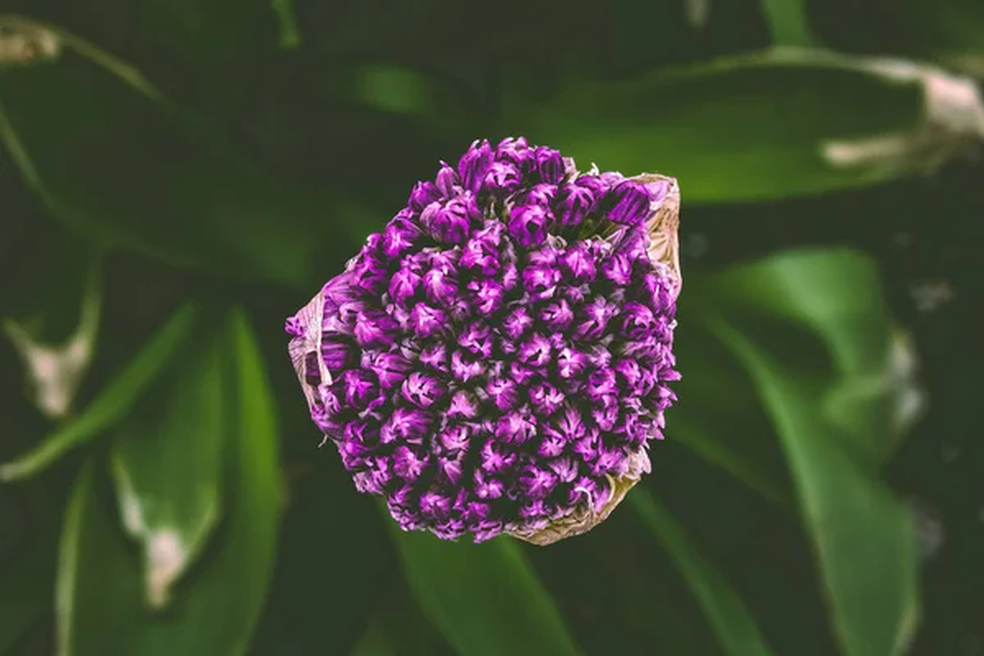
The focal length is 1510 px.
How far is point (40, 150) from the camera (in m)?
0.531
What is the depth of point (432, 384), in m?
0.433
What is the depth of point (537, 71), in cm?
64.6
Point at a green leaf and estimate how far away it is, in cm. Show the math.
Pixel: (174, 468)
Endpoints: (151, 602), (194, 350)
Span in the image = √((194 - 151)² + (602 - 350)²) = 256 px
Actual span ≈ 10.0 cm
Depth = focal length × actual span / span in the image = 1510 × 10.0 / 256 = 59.0 cm
